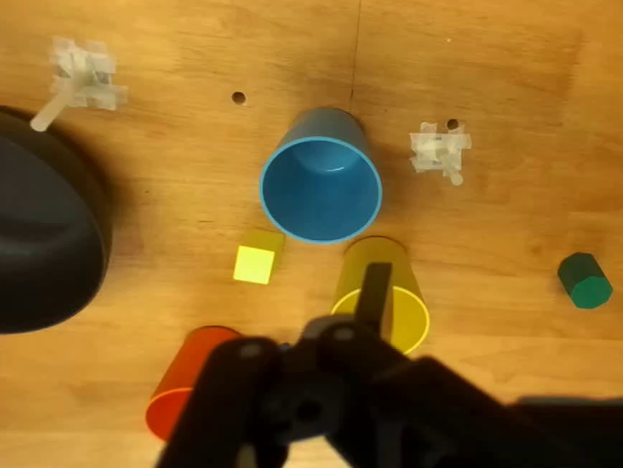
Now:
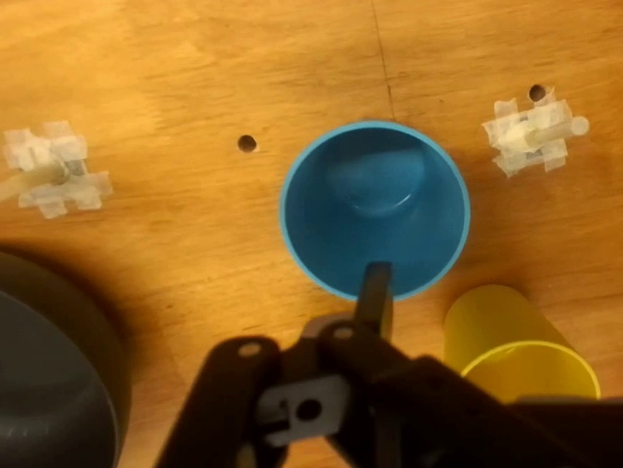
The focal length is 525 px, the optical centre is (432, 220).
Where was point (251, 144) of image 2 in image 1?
[242, 99]
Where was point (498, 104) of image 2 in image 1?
[424, 123]
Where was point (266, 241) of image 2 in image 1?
[234, 167]
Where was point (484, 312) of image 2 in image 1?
[373, 258]
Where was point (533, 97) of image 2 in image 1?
[449, 126]
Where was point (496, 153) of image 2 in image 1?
[413, 154]
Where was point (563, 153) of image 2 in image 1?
[458, 167]
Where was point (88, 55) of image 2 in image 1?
[136, 3]
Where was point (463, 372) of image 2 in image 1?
[348, 295]
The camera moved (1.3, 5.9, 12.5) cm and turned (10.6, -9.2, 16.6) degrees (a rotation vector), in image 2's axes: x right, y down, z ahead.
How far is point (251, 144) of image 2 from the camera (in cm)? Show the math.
Same point in image 1: (242, 99)
Lens distortion: small
Corrected for the turn = (242, 99) rotated by (-10.6, 9.2, -16.6) degrees = (323, 244)
Shift in y = 244 - 144 = 100 px
Pixels from centre = 244 - 220 = 24 px
Depth = (focal length * move down - pixels from centre * move ahead) / shift = (525 * 5.9 - 24 * 12.5) / 100 = (3097.5 - 300) / 100 = 2797.5 / 100 = 28.0 cm
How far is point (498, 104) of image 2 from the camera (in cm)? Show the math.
Same point in image 1: (424, 123)
Lens distortion: small
Corrected for the turn = (424, 123) rotated by (-10.6, 9.2, -16.6) degrees = (494, 214)
Shift in y = 214 - 104 = 110 px
Pixels from centre = 214 - 220 = -6 px
Depth = (focal length * move down - pixels from centre * move ahead) / shift = (525 * 5.9 - (-6) * 12.5) / 110 = (3097.5 - (-75)) / 110 = 3172.5 / 110 = 28.8 cm
